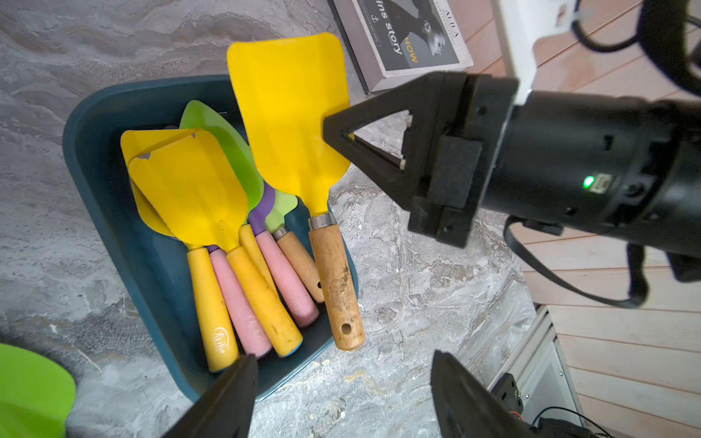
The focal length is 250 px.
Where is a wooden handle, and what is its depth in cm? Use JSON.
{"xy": [327, 241], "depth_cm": 16.0}
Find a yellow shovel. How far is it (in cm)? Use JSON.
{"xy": [288, 75], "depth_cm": 14.0}
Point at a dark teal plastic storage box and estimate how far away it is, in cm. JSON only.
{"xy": [142, 105], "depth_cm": 19.3}
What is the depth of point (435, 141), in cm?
10.9
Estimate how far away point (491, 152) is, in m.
0.09
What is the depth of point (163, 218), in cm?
19.6
